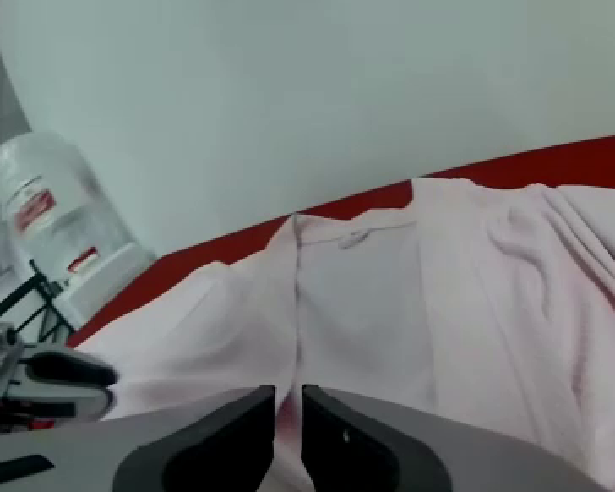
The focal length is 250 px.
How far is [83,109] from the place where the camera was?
51.6cm

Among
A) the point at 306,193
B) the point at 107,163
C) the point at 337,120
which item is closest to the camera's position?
the point at 337,120

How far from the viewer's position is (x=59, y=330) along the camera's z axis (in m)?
1.973

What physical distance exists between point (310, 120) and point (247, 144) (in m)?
0.128

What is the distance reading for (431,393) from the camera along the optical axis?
0.360ft

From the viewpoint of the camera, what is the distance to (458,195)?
22.8 centimetres

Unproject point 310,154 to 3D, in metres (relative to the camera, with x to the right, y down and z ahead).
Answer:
(0.006, -0.157, 0.429)

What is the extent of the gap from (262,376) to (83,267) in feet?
2.410

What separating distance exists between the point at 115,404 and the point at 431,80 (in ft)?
1.762

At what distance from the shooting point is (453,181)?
23.9 centimetres

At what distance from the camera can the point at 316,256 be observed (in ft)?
0.953

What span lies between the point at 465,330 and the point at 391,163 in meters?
0.322

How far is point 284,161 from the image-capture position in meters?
0.451

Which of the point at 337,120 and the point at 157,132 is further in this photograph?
the point at 157,132

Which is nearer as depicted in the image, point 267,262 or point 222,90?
point 267,262

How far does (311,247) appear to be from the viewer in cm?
31.3

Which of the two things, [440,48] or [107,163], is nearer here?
[440,48]

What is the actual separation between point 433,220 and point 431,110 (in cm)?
21.3

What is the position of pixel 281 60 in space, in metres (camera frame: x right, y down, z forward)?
(-0.036, -0.295, 0.358)

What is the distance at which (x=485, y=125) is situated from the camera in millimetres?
317

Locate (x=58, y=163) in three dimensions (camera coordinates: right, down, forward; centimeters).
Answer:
(-71.1, -25.7, 53.0)

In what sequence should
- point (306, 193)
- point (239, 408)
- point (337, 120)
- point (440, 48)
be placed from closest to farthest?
point (239, 408) < point (440, 48) < point (337, 120) < point (306, 193)

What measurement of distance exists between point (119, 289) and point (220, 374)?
2.061 ft
